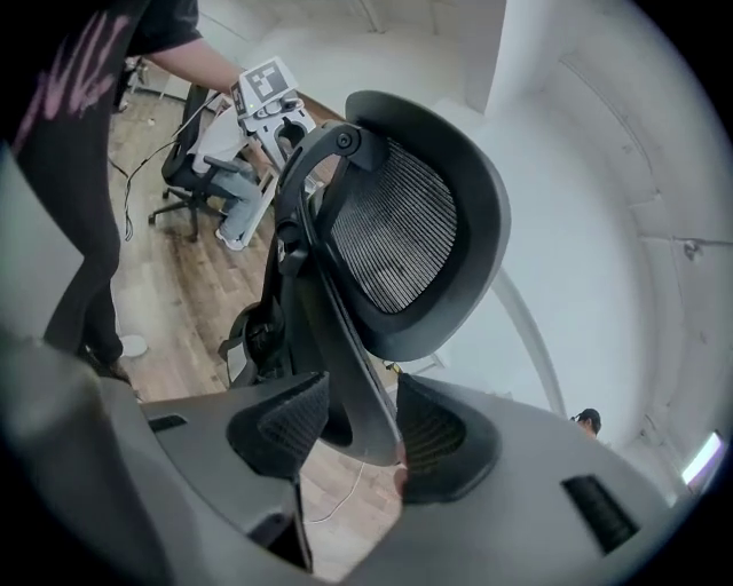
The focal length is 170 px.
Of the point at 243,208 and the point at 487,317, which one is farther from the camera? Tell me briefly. The point at 487,317, I'd say.
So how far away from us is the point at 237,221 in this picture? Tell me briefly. 107.6 centimeters from the camera.
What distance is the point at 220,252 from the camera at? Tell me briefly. Estimated at 108.4 centimeters.
